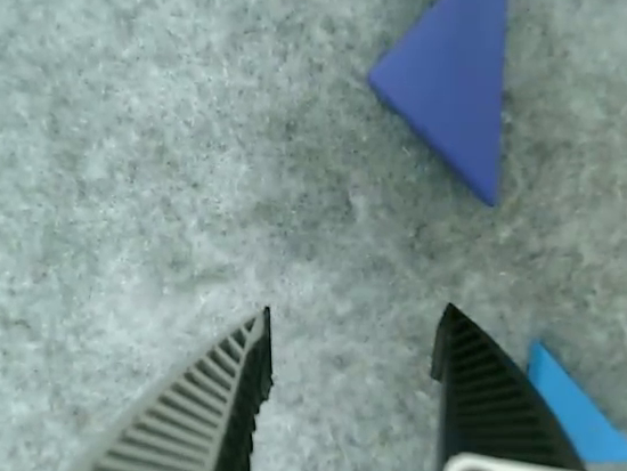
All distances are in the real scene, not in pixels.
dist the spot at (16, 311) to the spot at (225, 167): 2.9 inches
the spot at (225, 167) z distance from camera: 5.7 inches
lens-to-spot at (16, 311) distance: 6.0 inches
